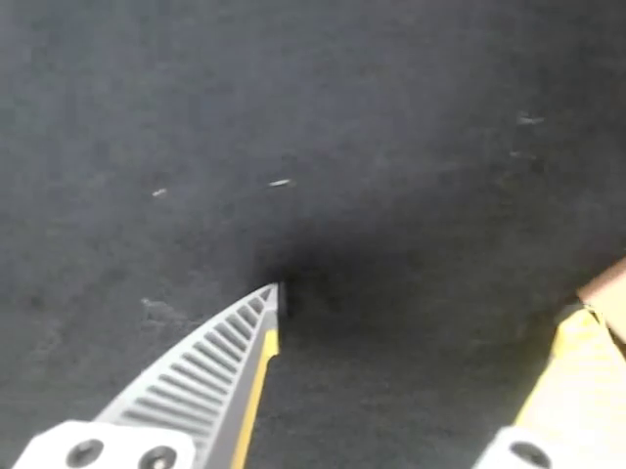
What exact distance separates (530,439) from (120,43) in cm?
10.2

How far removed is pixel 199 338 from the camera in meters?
0.10

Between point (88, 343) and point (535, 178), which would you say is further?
point (88, 343)

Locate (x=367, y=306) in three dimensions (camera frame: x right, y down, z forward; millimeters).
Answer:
(17, 21, 118)

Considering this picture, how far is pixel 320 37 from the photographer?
0.276 ft

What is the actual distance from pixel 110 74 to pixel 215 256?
0.05m

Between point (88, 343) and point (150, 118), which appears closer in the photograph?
point (150, 118)

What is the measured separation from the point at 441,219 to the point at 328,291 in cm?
3.4

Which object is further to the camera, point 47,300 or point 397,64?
point 47,300

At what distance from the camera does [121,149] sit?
0.321 ft

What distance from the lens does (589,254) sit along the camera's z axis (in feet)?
0.36

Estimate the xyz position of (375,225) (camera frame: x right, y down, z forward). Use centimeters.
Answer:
(1.7, -0.1, 10.6)

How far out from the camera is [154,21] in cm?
8.5

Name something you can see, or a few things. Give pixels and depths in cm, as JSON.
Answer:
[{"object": "tan triangle", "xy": [605, 283], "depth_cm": 11.2}]

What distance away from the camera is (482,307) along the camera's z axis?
117mm

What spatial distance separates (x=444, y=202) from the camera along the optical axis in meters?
0.10

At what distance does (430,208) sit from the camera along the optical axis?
0.340 feet
